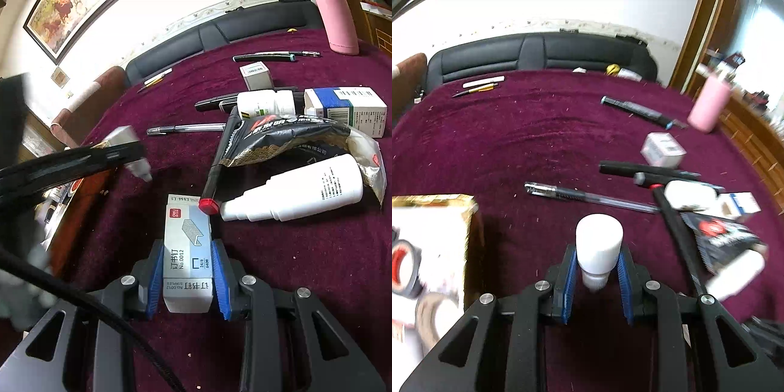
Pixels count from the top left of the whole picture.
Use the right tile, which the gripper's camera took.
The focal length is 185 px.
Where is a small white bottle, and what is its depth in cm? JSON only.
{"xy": [599, 241], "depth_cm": 9.7}
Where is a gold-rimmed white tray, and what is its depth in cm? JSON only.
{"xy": [468, 201], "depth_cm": 12.2}
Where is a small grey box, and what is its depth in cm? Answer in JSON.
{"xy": [663, 149], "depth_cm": 22.2}
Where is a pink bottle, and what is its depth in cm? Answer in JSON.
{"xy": [710, 104], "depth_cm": 31.5}
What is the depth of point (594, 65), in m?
1.040
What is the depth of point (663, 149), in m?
0.221
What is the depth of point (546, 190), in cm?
18.2
